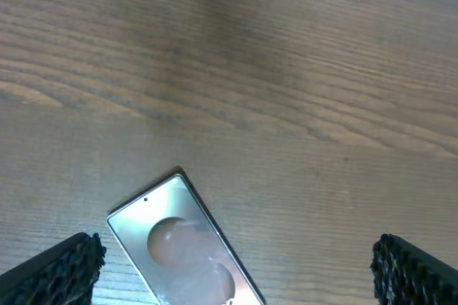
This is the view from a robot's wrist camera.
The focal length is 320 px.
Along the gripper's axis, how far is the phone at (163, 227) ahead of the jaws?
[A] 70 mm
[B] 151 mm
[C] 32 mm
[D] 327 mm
[B]
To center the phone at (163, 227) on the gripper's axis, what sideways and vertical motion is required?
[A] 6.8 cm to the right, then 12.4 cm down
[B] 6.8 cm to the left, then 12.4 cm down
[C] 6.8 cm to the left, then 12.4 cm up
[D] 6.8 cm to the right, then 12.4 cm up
[B]
